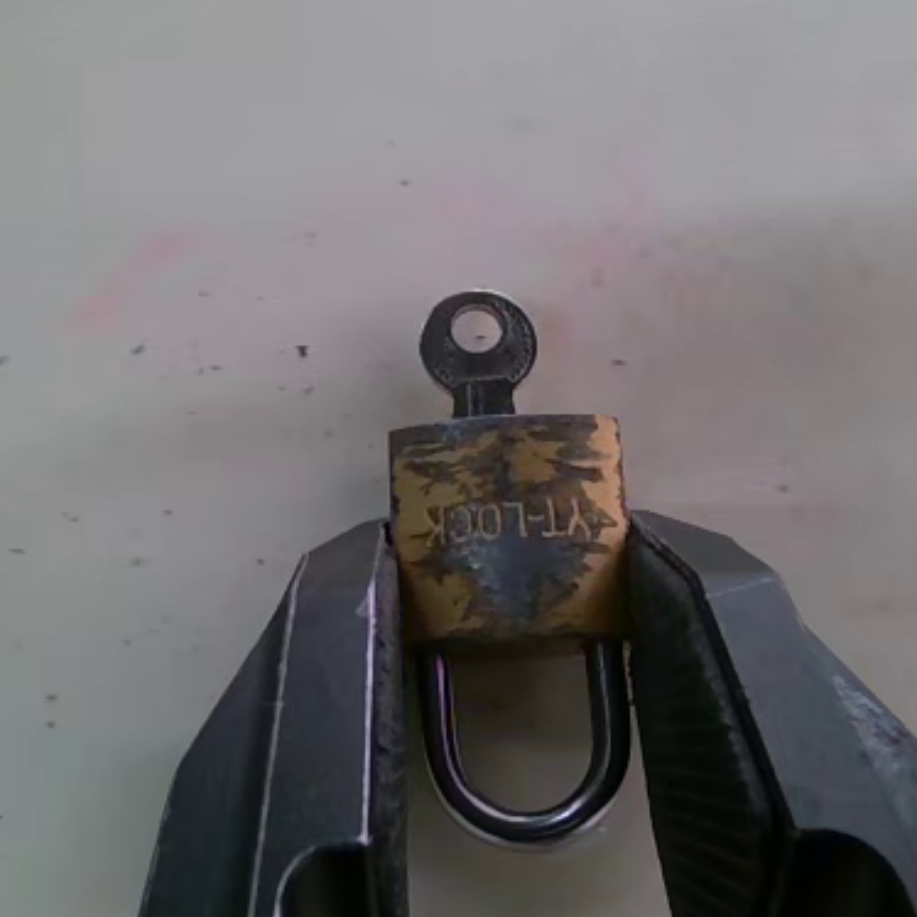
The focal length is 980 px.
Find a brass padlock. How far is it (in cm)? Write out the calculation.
Position in the image: (508, 533)
Edges: (499, 296), (523, 842)
Span in the image = √((523 − 499)² + (842 − 296)²) = 547 px
Actual span ≈ 5.7 cm
Depth = focal length × actual span / span in the image = 980 × 5.7 / 547 = 10.2 cm
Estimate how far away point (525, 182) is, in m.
0.13
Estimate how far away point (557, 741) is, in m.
0.10
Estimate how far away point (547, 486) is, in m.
0.09
